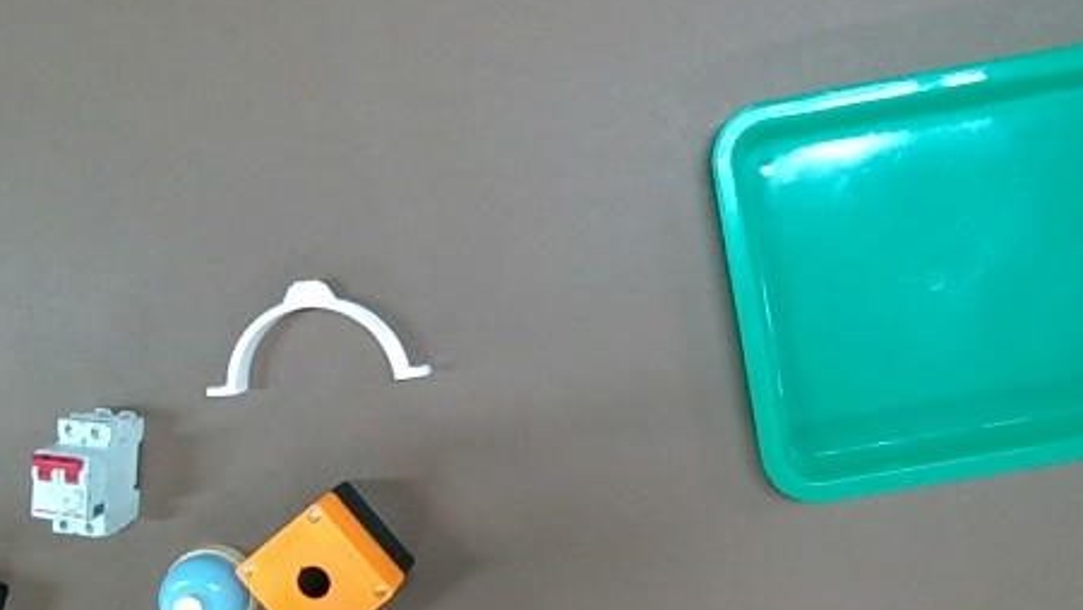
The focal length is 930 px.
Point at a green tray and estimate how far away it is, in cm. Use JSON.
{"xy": [990, 260], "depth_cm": 62.4}
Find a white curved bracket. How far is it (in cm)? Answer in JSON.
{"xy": [308, 294], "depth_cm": 62.5}
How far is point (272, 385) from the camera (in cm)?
64.6
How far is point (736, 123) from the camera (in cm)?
59.9
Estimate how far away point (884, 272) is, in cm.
62.7
